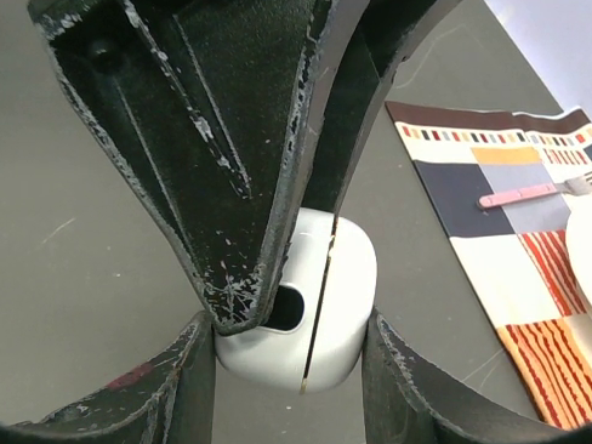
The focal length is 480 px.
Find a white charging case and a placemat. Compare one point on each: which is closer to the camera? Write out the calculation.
White charging case: pixel (267, 353), depth ≈ 13.0 cm
Placemat: pixel (470, 153), depth ≈ 51.9 cm
Compare the depths: 13.0 < 51.9
Closer to the camera: white charging case
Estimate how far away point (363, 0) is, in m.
0.10
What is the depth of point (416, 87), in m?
0.55
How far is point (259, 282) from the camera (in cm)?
11.6
